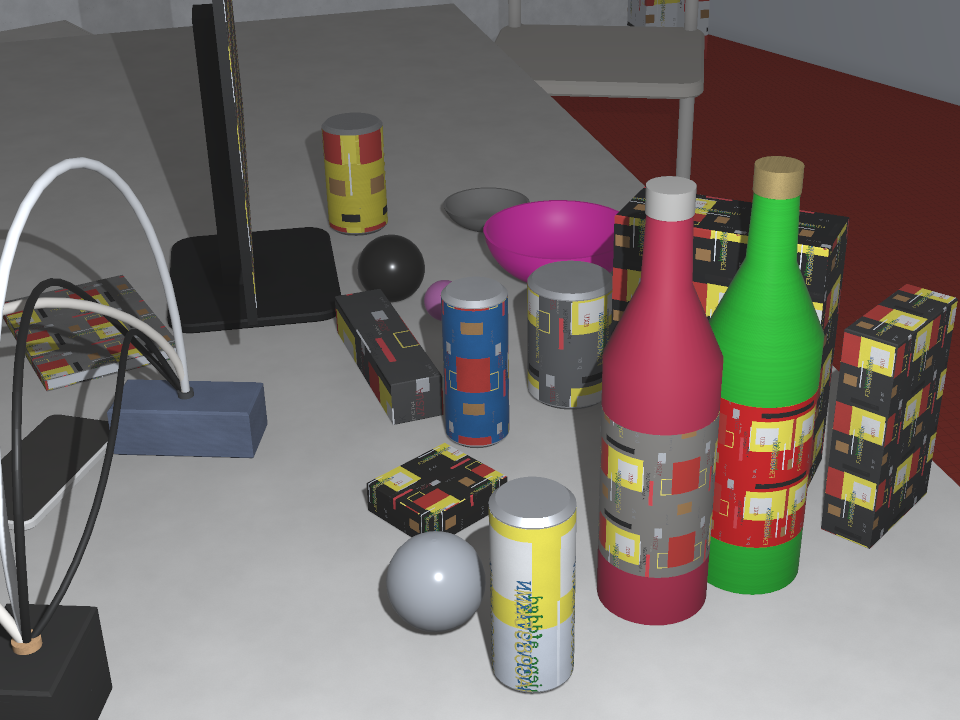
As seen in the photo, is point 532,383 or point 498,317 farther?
point 532,383

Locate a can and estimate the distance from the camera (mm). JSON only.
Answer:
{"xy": [532, 583], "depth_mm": 830}

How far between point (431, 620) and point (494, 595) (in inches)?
2.62

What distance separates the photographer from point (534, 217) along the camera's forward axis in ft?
4.819

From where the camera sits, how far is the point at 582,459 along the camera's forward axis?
1117mm

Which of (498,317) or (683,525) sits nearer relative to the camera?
(683,525)

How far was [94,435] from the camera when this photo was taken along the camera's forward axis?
1149 mm

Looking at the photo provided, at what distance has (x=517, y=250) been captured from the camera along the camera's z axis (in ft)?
4.760

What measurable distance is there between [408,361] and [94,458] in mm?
271

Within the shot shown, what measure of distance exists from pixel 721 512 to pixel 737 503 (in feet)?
0.051

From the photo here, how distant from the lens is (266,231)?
151.9 centimetres

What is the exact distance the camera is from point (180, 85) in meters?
2.035

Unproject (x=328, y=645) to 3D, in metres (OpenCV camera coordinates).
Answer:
(-0.101, 0.190, 0.921)

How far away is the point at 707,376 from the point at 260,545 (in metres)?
0.369

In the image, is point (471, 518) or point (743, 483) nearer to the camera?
point (743, 483)

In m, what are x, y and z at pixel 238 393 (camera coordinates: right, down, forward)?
(-0.198, 0.027, 1.135)

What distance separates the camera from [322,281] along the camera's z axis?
55.18 inches

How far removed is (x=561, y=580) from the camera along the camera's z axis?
837 millimetres
